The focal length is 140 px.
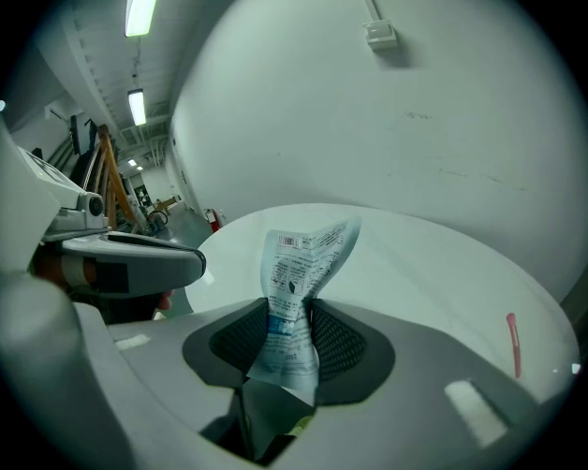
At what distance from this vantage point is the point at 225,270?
0.299 meters

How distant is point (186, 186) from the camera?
269.8cm

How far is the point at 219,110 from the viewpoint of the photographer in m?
0.745

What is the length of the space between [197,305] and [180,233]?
2901 mm

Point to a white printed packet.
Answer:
(302, 268)

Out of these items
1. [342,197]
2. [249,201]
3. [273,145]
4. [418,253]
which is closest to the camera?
[418,253]

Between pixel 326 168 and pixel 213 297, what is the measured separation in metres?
0.548

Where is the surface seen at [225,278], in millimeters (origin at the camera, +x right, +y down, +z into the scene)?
(-145, 93, 276)

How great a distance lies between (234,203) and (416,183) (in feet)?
4.209

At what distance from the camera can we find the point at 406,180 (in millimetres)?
349

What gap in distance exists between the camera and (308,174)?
1.907 feet

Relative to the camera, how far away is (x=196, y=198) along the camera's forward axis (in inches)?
93.45

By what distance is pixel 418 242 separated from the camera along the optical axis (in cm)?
28.0

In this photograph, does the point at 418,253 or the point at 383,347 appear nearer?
the point at 383,347

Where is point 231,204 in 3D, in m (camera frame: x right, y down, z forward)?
(-0.600, -0.292, 1.280)

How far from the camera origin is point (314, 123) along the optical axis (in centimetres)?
44.6

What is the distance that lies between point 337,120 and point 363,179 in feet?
0.735

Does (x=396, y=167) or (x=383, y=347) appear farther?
(x=396, y=167)
